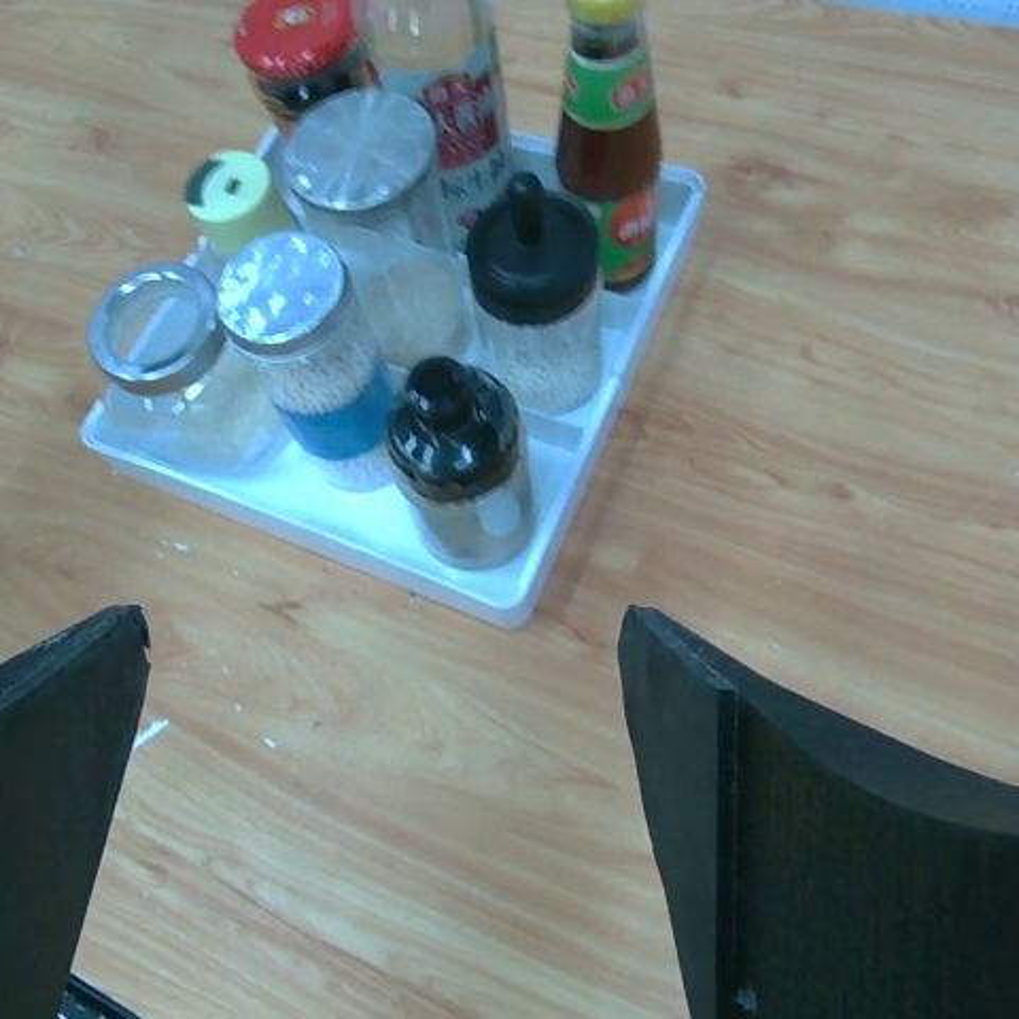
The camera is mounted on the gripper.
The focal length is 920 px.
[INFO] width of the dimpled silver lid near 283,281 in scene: 5.5 centimeters
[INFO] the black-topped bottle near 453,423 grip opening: 5.7 centimeters
